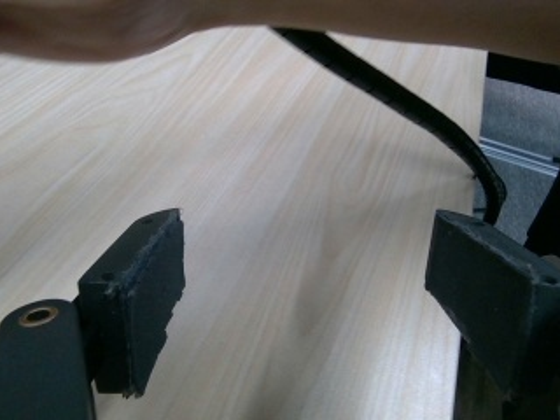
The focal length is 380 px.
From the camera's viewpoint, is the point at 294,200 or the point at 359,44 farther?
the point at 359,44

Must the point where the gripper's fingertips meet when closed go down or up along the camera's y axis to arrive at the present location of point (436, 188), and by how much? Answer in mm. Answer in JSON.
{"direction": "up", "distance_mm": 21}

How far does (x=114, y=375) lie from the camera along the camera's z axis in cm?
7.0

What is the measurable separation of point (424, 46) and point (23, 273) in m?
0.363

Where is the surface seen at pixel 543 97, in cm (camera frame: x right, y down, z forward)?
(100.8, -43.2, 146.2)

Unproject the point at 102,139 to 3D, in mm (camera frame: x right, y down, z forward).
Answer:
(-115, -46, 244)

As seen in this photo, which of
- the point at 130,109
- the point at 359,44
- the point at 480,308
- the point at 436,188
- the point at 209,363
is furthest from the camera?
the point at 359,44

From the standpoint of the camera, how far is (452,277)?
0.299ft

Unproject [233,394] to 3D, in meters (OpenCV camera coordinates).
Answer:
(-0.019, 0.076, 0.155)

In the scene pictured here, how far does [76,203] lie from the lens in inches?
8.24

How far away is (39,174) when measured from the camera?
221 mm

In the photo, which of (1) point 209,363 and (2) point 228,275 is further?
(2) point 228,275

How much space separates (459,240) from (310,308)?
0.343 feet

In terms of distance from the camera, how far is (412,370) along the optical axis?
167mm

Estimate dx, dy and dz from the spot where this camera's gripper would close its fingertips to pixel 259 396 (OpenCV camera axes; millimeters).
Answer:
(-16, 69, 42)

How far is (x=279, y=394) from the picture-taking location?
157 millimetres

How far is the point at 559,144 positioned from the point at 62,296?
155.2 cm

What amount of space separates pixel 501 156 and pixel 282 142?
1207 millimetres

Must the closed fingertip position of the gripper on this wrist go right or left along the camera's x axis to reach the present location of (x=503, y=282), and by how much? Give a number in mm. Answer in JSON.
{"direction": "right", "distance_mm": 36}

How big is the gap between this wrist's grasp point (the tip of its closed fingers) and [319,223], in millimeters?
102

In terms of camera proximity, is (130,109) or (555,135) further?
(555,135)

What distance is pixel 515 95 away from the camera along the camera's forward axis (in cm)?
145.8

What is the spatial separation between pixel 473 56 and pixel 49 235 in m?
0.371

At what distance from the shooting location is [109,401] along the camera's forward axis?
148 millimetres

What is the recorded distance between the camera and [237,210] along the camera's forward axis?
8.48 inches

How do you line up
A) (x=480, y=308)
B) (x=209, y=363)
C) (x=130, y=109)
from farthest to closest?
(x=130, y=109), (x=209, y=363), (x=480, y=308)

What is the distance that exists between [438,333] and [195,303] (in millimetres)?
115
